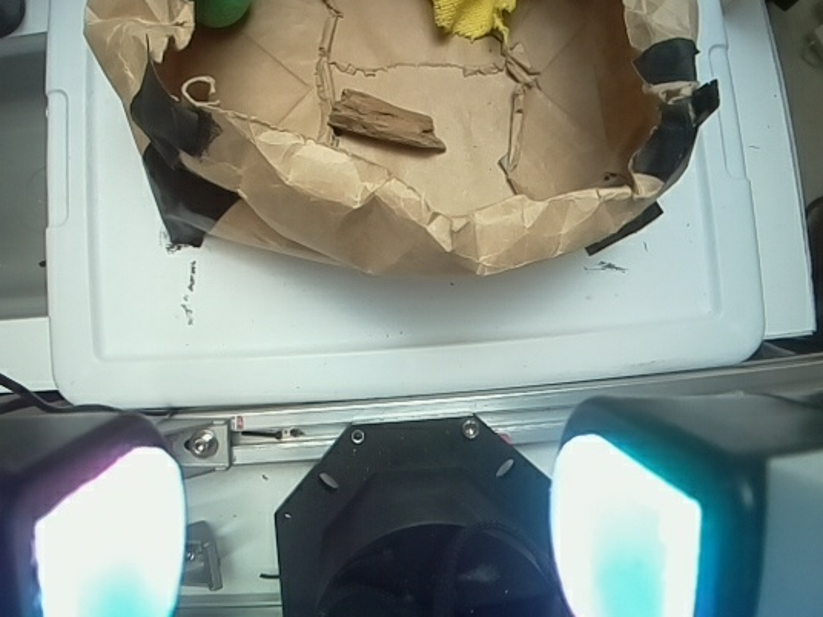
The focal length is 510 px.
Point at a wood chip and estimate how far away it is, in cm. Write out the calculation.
Pixel: (386, 125)
Endpoints: (332, 108), (434, 132)
Span in pixels = √((434 - 332)² + (132 - 108)²) = 105 px
Real span ≈ 6.0 cm
Distance from the camera = focal length · real span / span in pixels = 510 · 6.0 / 105 = 29.1 cm
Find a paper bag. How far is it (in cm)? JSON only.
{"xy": [347, 204], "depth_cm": 18.0}
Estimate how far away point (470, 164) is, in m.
0.290
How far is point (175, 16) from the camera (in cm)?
20.9
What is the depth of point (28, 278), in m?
0.313
